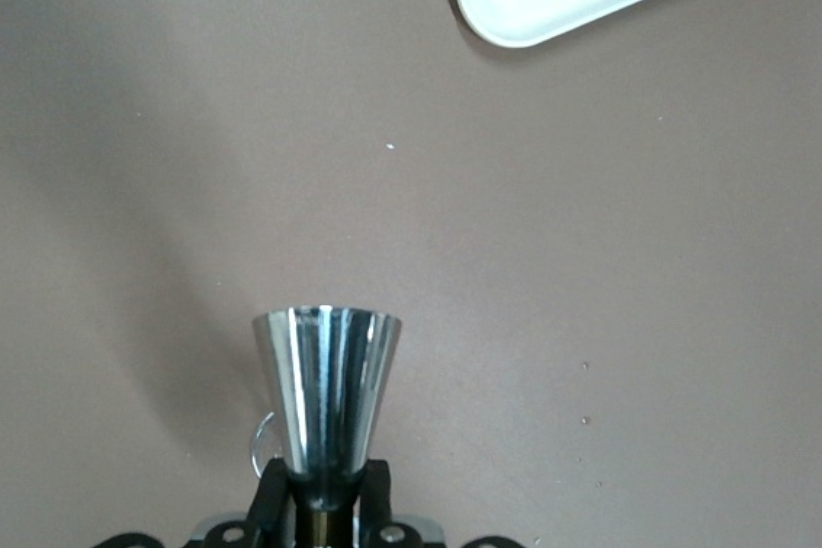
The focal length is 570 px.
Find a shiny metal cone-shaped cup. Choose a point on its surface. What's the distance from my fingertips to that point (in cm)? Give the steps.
Where the fingertips would meet: at (326, 515), depth ≈ 16.4 cm
Shiny metal cone-shaped cup: at (326, 355), depth ≈ 13.5 cm
Forward = object depth − fingertip depth = 13.5 − 16.4 = -2.9 cm
Right of the fingertips ≈ 0.2 cm
Down from the fingertips ≈ -5.0 cm
Straight-line distance = √(forward² + right² + down²) = √((-2.9)² + 0.2² + (-5.0)²) = 5.8 cm
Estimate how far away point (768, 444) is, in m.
0.405
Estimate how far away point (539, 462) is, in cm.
38.2
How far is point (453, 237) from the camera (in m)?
0.339
